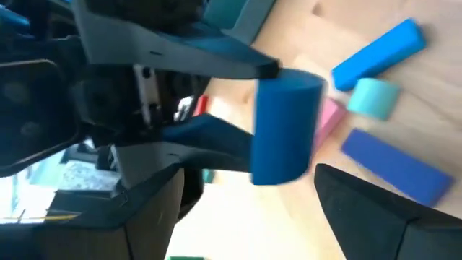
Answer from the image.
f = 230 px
### sideways and vertical correction to aim the gripper at the blue block @ (401, 42)? I need it in cm. Round it.
13 cm right and 6 cm up.

### Along the approach vector, what's the offset from the TCP to the blue block @ (401, 42)? I need it in cm. Round it.
Around 10 cm to go.

